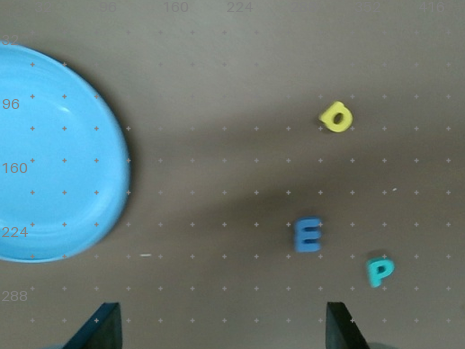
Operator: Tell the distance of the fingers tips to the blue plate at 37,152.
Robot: 25.7 cm.
